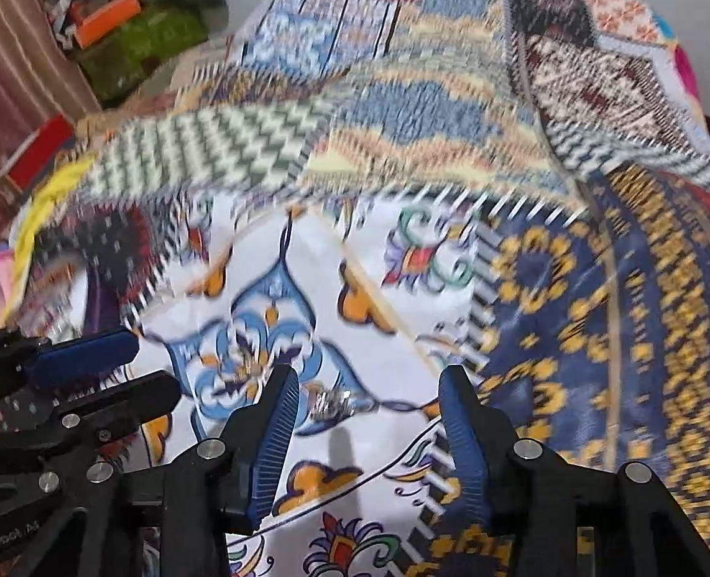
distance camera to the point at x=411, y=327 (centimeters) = 17
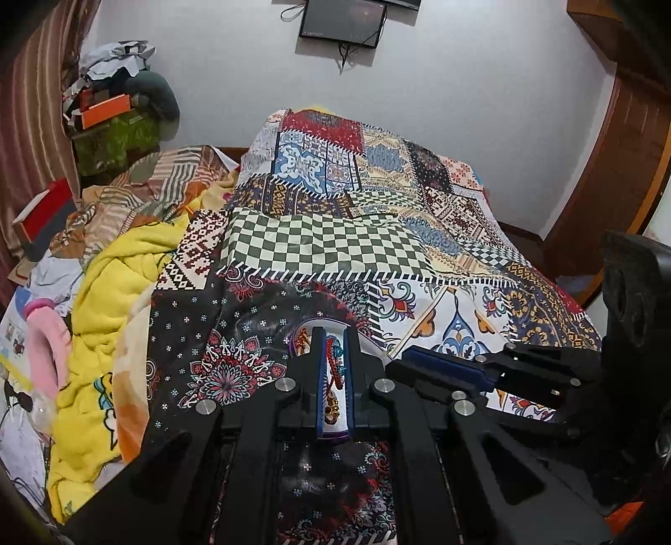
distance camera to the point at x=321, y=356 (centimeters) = 10
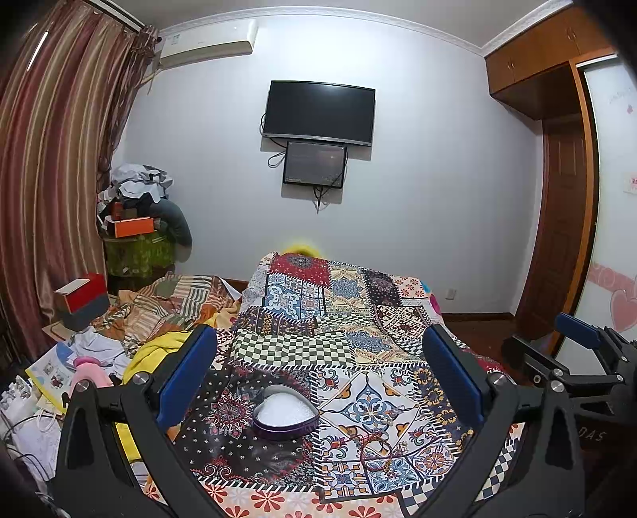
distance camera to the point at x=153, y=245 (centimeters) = 138
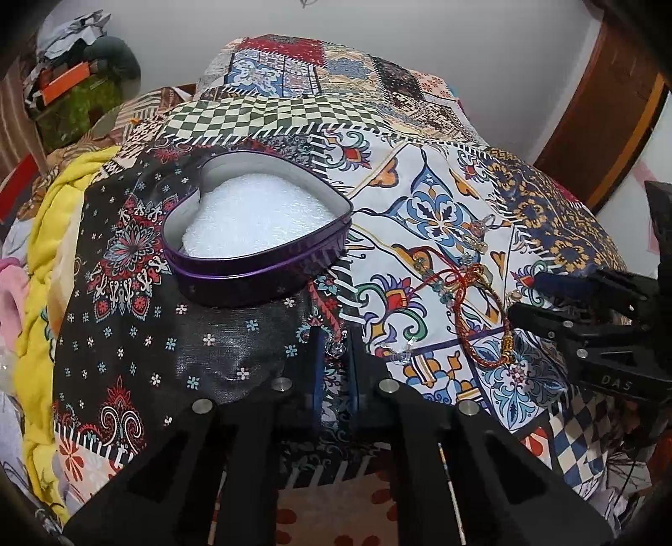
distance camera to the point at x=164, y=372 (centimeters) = 10
